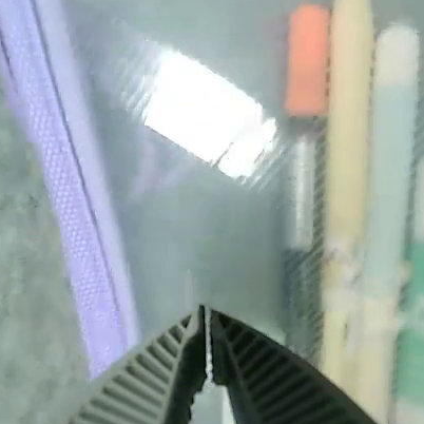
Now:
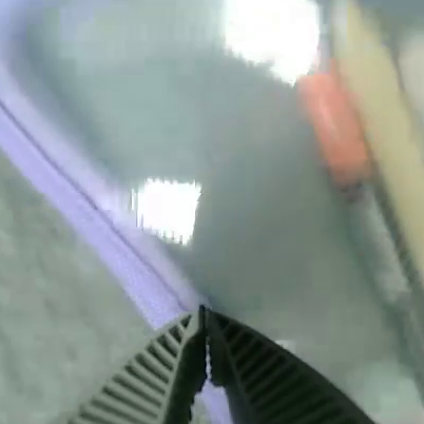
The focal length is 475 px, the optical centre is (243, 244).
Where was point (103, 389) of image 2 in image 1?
on the gripper
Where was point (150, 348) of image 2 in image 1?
on the gripper
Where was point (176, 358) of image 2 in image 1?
on the gripper
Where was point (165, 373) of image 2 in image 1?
on the gripper
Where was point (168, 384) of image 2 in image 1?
on the gripper
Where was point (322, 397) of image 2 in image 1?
on the gripper
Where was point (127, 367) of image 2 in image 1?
on the gripper
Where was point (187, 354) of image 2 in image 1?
on the gripper
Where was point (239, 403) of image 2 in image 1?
on the gripper
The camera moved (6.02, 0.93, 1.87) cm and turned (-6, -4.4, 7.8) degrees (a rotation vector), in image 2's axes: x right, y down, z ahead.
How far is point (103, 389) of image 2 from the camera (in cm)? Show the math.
In image 1: it moves with the camera, so can't triangulate
Estimated depth: about 9.5 cm
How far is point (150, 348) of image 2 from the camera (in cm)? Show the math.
In image 1: it moves with the camera, so can't triangulate
Estimated depth: about 11.0 cm
